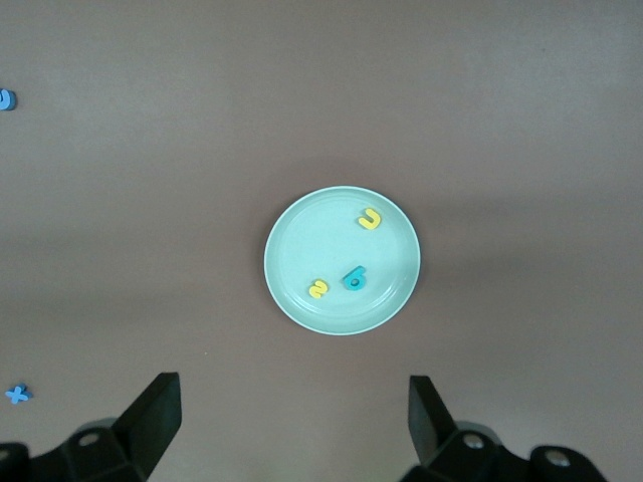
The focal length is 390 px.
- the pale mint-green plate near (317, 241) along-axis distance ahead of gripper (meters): 0.346
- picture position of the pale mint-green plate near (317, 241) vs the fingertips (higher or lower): higher
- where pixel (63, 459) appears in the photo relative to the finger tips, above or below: below
